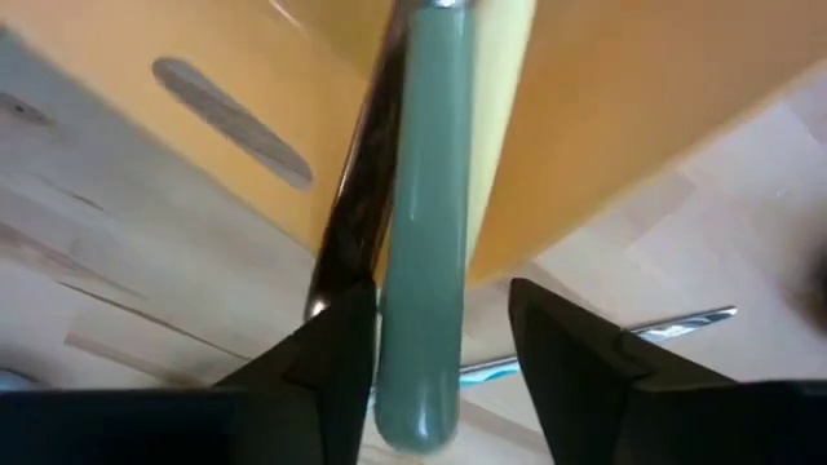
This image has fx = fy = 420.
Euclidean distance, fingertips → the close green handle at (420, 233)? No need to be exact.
1 inch
